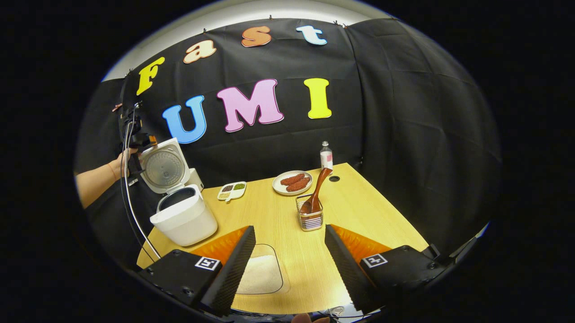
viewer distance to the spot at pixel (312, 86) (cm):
75.6
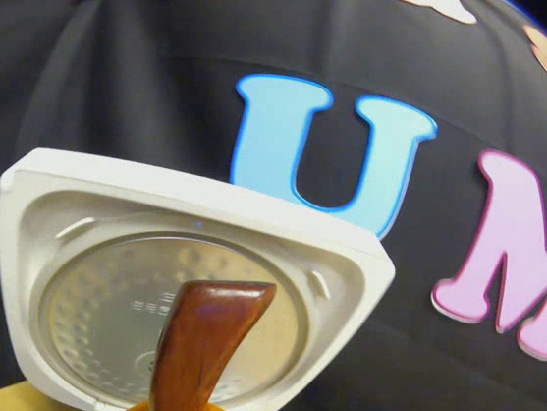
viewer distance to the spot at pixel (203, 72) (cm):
46.7
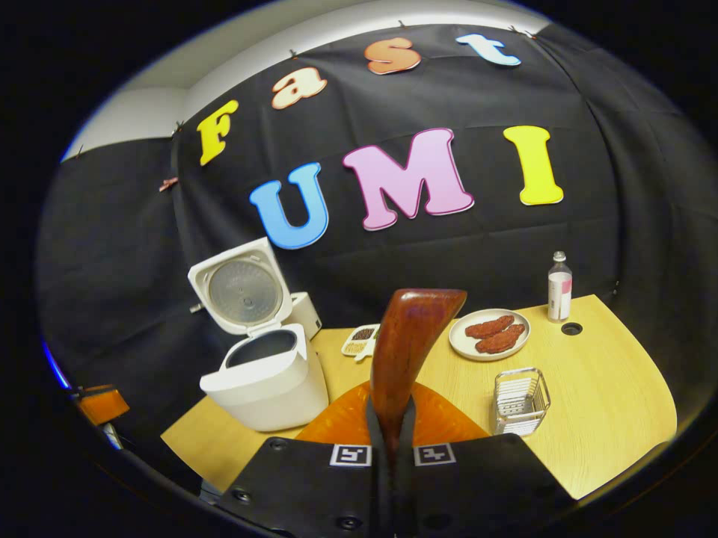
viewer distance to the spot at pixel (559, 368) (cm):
30.1
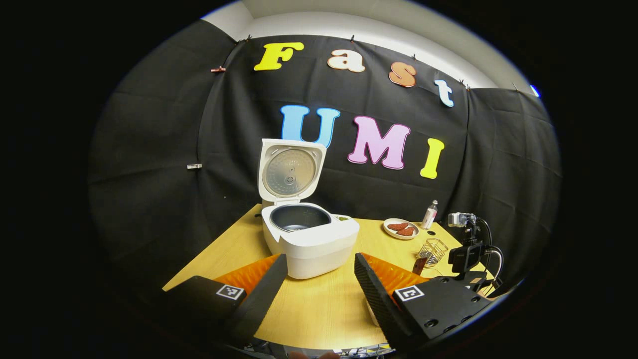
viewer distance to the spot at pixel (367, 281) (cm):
9.8
